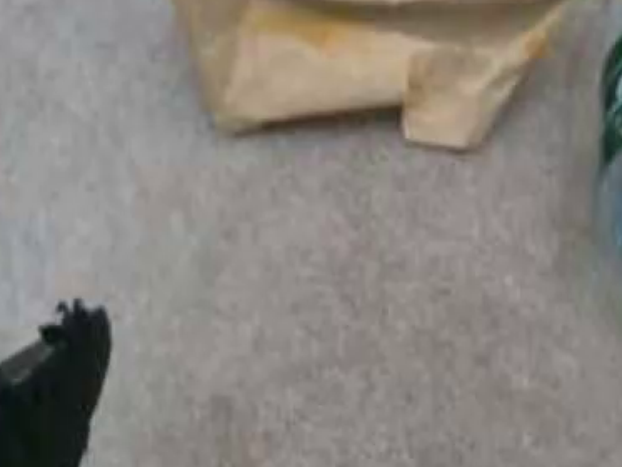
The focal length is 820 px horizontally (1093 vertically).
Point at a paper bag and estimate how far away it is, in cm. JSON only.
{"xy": [376, 7], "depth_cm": 36.3}
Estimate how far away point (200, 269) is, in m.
0.346
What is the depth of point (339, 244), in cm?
35.3
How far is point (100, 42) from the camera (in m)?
0.407
